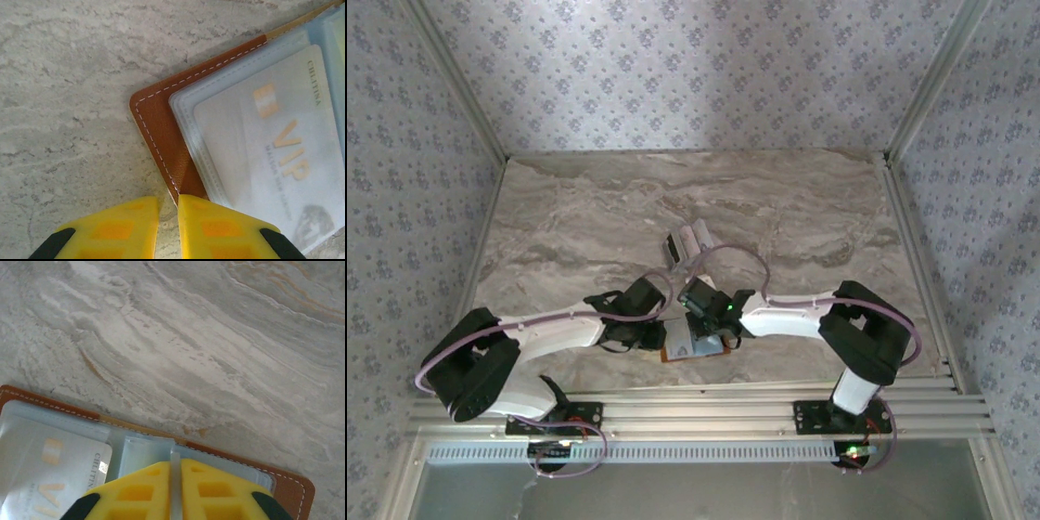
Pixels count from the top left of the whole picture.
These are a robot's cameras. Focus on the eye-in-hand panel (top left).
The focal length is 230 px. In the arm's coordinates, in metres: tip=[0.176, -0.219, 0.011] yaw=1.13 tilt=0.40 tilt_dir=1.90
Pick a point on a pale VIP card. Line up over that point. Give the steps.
Pale VIP card: at (276, 150)
Spot straight below the gripper: (166, 204)
Error right in the picture: about 0.039 m
Error up in the picture: about 0.024 m
Picture right, in the arm's axes = (cos(yaw), sin(yaw)) = (cos(1.13), sin(1.13)) = (0.427, 0.904)
Picture up, in the arm's axes = (-sin(yaw), cos(yaw)) = (-0.904, 0.427)
Move = error right * picture right + error up * picture up = 0.039 * (0.427, 0.904) + 0.024 * (-0.904, 0.427) = (-0.005, 0.046) m
Target = tip + move = (0.176, -0.219) + (-0.005, 0.046) = (0.171, -0.173) m
Length of the move = sqrt((-0.005)^2 + 0.046^2) = 0.046 m
Lined up before the move (within 0.02 m)? 0.046 >= 0.02, so no
